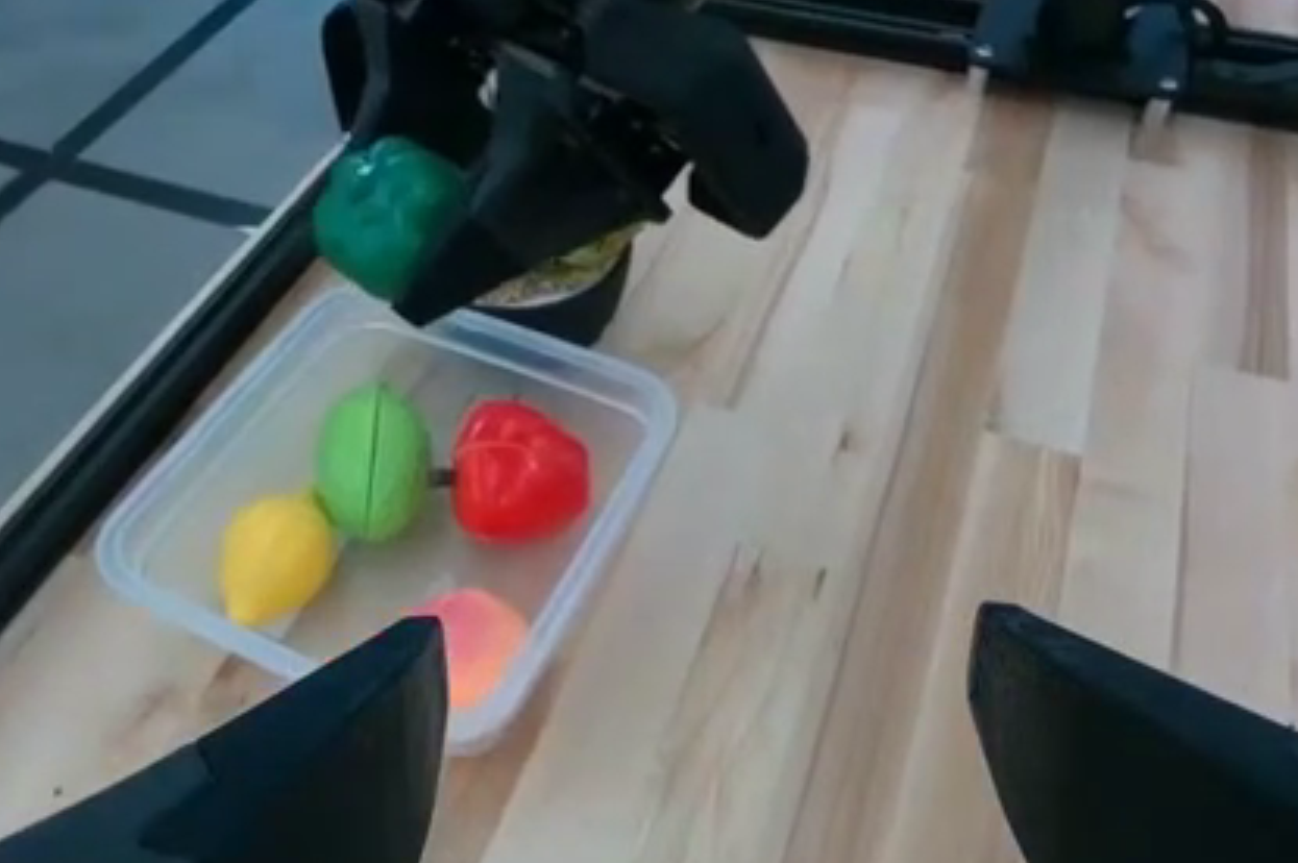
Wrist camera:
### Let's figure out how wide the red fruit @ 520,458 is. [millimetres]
Around 52 millimetres.

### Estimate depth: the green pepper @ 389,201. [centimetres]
Around 28.3 centimetres.

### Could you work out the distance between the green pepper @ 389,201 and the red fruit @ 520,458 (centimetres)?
Around 13.7 centimetres.

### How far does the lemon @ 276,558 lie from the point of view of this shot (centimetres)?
Around 39.2 centimetres.

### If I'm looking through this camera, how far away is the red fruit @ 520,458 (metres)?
Around 0.398 metres.

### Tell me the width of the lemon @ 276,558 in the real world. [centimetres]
Around 4.2 centimetres.

